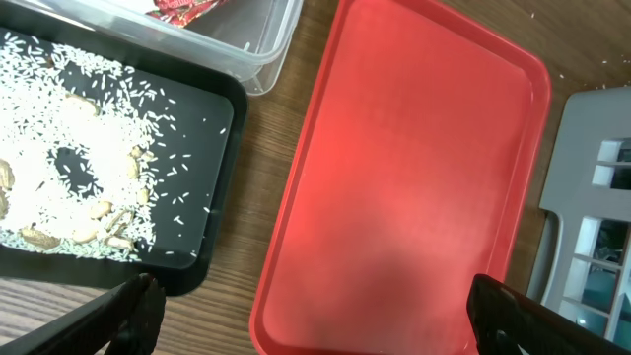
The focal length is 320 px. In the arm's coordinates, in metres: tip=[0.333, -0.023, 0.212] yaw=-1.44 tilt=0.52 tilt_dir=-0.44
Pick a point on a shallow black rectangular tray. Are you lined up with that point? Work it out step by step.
Shallow black rectangular tray: pixel (222, 198)
Where the gripper would land: (246, 206)
Offset right in the image ≈ -0.023 m
Offset up in the image ≈ 0.010 m
Image right, in the arm's axes = (cos(yaw), sin(yaw)) = (cos(-1.44), sin(-1.44)) = (0.130, -0.991)
Image up, in the arm's axes = (-sin(yaw), cos(yaw)) = (0.991, 0.130)
Move = offset right * image right + offset up * image up = -0.023 * (0.130, -0.991) + 0.010 * (0.991, 0.130) = (0.007, 0.024) m
Target = tip + move = (0.333, -0.023) + (0.007, 0.024) = (0.340, 0.001) m
Distance to move = sqrt(0.007^2 + 0.024^2) = 0.025 m
Lined up (within 0.02 m)? 0.025 >= 0.02, so no
